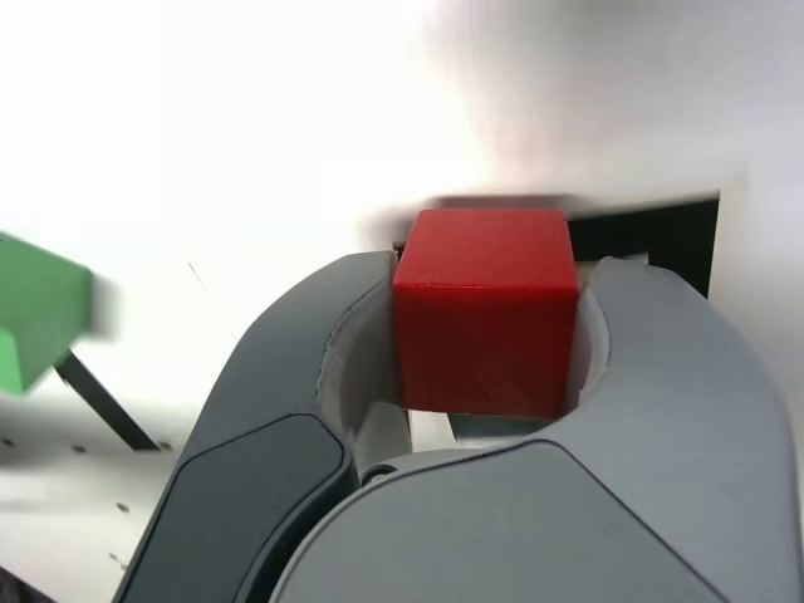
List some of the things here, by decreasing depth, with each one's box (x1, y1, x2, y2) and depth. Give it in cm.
1. black tape strip: [55, 352, 160, 451]; 24.2 cm
2. green cube: [0, 234, 92, 394]; 17.9 cm
3. black tape strip: [568, 198, 720, 296]; 14.7 cm

